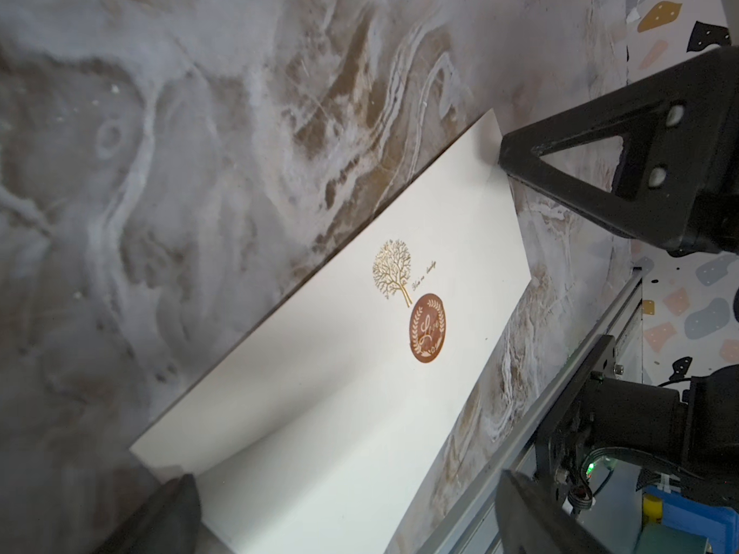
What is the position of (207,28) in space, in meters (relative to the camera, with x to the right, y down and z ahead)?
(-0.044, -0.062, 0.096)

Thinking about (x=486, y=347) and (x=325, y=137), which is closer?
(x=325, y=137)

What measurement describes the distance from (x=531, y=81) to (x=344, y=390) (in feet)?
0.767

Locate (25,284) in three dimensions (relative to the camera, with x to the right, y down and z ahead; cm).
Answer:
(-7.0, 0.1, 6.9)

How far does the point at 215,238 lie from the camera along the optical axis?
0.098 m

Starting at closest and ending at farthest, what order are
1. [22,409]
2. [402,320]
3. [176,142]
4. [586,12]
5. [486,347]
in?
[22,409] → [176,142] → [402,320] → [486,347] → [586,12]

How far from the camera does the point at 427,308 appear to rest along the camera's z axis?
0.169m

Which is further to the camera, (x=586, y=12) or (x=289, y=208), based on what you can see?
(x=586, y=12)

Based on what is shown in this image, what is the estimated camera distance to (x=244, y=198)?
104 millimetres

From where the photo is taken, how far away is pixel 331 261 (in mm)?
127

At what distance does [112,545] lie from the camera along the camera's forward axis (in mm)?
66

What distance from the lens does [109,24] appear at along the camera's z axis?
0.080m

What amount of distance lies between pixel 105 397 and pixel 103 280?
0.083 feet

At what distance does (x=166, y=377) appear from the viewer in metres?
0.088

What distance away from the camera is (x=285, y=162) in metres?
0.114

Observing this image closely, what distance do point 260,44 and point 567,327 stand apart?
1.005 feet

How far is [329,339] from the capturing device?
0.127 m

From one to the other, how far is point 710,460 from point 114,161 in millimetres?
375

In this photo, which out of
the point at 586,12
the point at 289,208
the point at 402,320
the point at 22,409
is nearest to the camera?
the point at 22,409

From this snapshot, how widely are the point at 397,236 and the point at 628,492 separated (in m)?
0.598

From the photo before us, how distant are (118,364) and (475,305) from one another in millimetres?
167

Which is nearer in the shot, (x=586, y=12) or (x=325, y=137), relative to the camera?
(x=325, y=137)

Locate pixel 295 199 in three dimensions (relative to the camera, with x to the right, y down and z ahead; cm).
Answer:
(-2.4, -2.3, 11.6)
